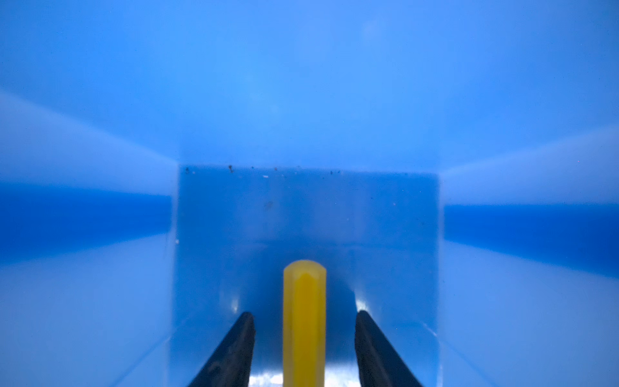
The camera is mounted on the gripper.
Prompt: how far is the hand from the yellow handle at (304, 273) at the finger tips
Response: 26 mm

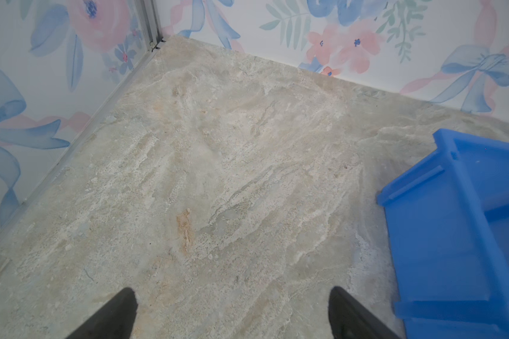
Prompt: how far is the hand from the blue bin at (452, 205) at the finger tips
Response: 242 mm

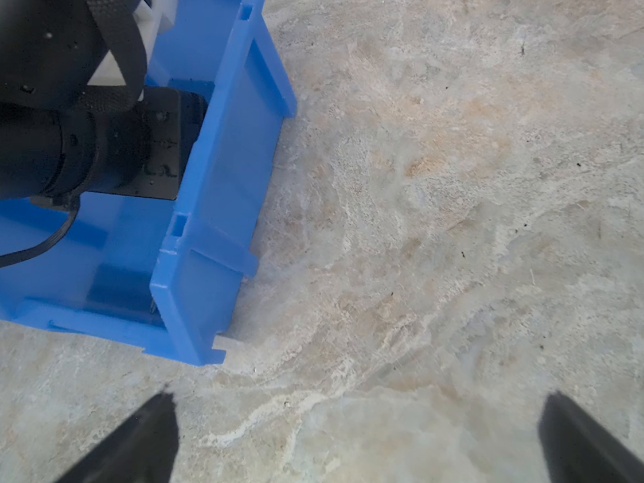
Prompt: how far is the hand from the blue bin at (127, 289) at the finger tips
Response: 293 mm

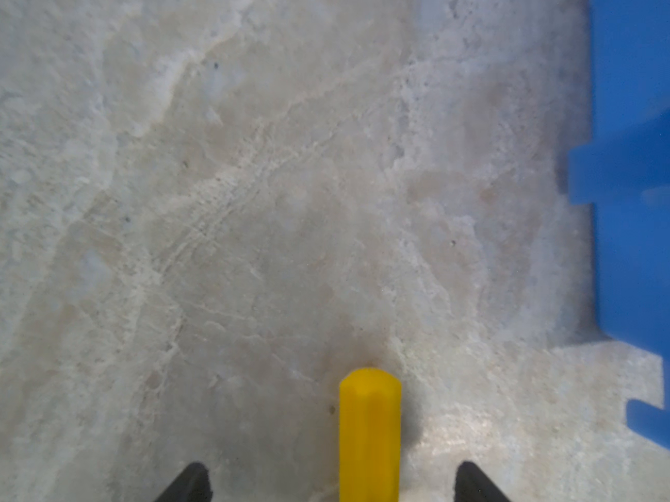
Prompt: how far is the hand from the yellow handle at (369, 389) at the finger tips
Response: 25 mm

